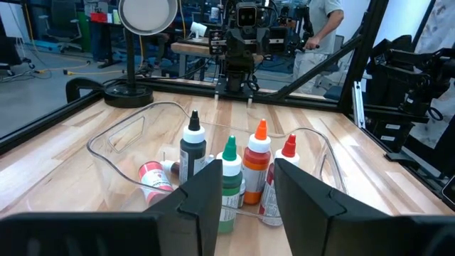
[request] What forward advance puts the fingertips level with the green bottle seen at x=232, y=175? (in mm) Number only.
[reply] 119
